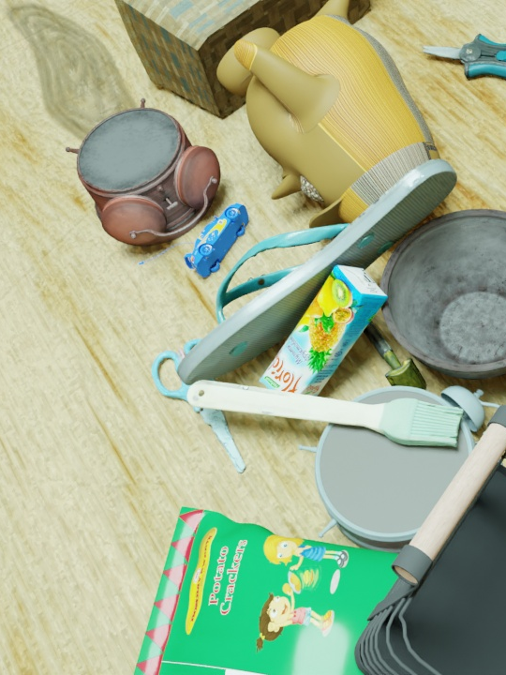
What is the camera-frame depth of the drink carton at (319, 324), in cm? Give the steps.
Edge pixels: (364, 270), (283, 392)
True span parallel to the image plane ≈ 11.4 cm
Apparent span = √((364 − 283)² + (392 − 270)²) = 146 px
Focal length ≈ 860 px
Distance = focal length × true span / apparent span = 860 × 11.4 / 146 = 67.2 cm
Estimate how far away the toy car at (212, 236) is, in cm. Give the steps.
Edge pixels: (243, 204), (195, 271)
True span parallel to the image plane ≈ 7.4 cm
Apparent span = √((243 − 195)² + (271 − 204)²) = 82 px
Distance = focal length × true span / apparent span = 860 × 7.4 / 82 = 77.6 cm
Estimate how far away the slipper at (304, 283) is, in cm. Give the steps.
Edge pixels: (186, 383), (454, 168)
True span parallel to the image plane ≈ 27.2 cm
Apparent span = √((454 − 186)² + (383 − 168)²) = 344 px
Distance = focal length × true span / apparent span = 860 × 27.2 / 344 = 68.0 cm
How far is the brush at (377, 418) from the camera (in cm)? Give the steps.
Edge pixels: (186, 400), (460, 425)
True span parallel to the image plane ≈ 20.6 cm
Apparent span = √((460 − 186)² + (425 − 400)²) = 275 px
Distance = focal length × true span / apparent span = 860 × 20.6 / 275 = 64.4 cm
